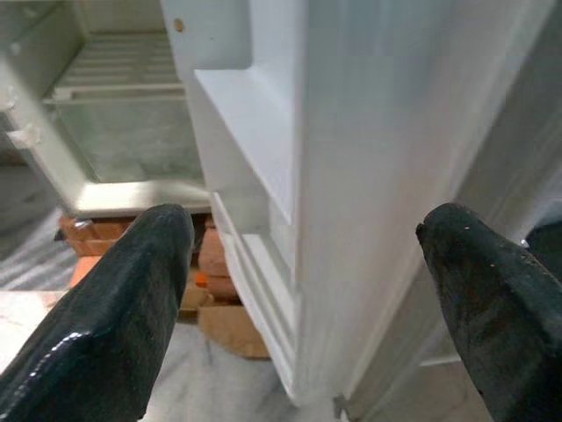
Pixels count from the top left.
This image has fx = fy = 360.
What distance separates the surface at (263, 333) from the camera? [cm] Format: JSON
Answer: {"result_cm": 53.1}
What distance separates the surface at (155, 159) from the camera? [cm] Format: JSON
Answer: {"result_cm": 80.2}
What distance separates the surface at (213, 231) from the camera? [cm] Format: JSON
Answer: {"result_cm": 80.4}
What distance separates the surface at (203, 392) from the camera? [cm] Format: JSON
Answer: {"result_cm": 75.9}
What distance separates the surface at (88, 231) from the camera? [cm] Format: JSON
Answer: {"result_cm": 84.7}
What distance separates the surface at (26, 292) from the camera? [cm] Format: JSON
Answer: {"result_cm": 91.8}
